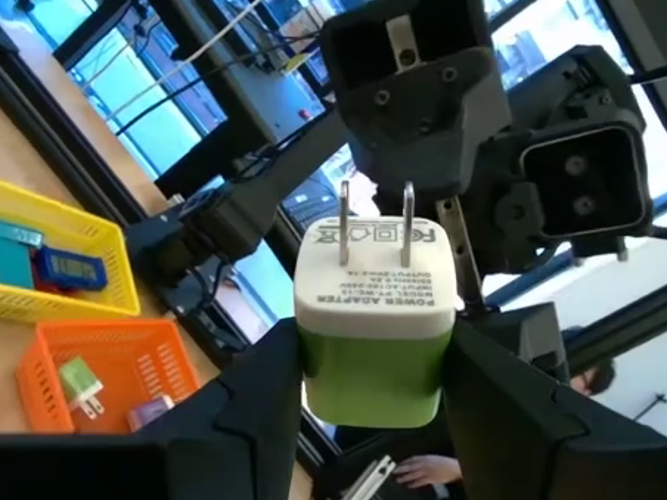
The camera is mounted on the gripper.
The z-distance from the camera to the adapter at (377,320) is 0.089 m.
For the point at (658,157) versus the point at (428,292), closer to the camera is the point at (428,292).
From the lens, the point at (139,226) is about 0.592 m away.
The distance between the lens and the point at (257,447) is 0.059 m.
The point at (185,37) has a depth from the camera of 0.909 m.
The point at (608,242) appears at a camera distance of 0.211 m.
